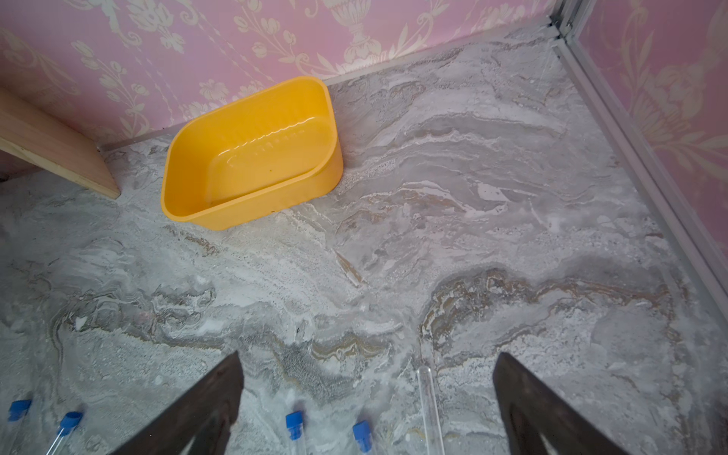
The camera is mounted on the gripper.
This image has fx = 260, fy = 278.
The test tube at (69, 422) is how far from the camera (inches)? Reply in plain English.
Approximately 12 inches.

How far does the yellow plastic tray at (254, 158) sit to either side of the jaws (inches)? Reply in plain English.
It comes to 7 inches left.

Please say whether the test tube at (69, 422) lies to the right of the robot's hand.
no

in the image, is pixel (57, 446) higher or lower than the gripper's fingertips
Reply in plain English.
In the image, pixel (57, 446) appears lower than the gripper's fingertips.

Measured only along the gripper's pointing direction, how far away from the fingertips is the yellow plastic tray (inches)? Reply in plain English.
13 inches forward.

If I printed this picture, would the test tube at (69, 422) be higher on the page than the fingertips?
No.

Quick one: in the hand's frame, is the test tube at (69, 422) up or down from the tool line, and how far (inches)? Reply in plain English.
Estimate: 10 inches down.

